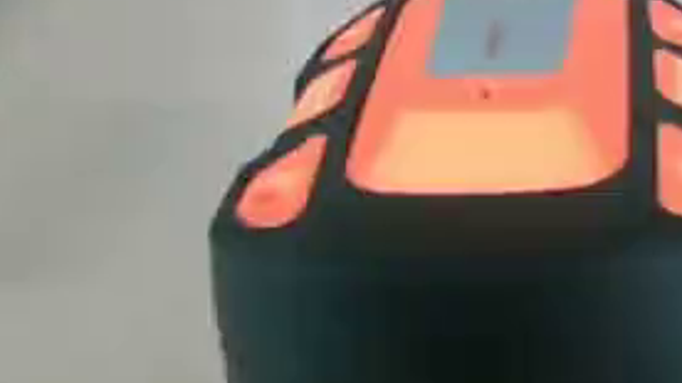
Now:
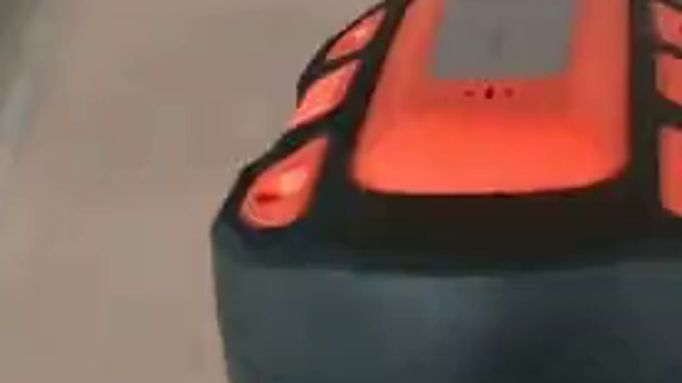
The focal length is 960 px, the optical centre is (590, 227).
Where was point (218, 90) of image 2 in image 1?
[95, 182]
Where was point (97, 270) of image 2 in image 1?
out of view
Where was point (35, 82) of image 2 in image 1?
out of view
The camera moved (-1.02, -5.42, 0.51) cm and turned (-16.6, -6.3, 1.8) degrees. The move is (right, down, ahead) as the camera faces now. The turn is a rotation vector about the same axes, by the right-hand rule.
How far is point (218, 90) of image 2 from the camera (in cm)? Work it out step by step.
Match in image 1: (95, 182)
Lens distortion: small
Without the rotation = (95, 182) rotated by (16.6, 6.3, -1.8) degrees = (195, -85)
Shift in y = -85 - 90 = -175 px
Pixels from centre = -85 - 227 = -312 px
Depth = (focal length · move down - pixels from centre · move ahead) / shift = (960 · (-5.42) - (-312) · 0.51) / (-175) = (-5203.2 - (-159.12)) / (-175) = -5044.08 / (-175) = 28.8 cm
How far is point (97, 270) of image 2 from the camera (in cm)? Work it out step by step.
Match in image 1: out of view, so can't triangulate
Depth ≈ 32.4 cm
